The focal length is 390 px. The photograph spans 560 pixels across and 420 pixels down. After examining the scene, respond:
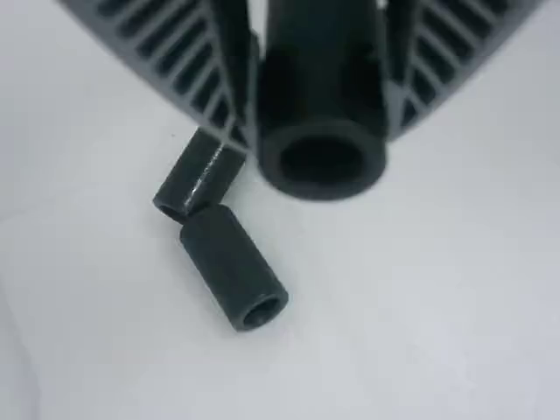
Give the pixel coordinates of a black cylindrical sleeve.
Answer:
(319, 79)

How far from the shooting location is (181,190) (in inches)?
7.83
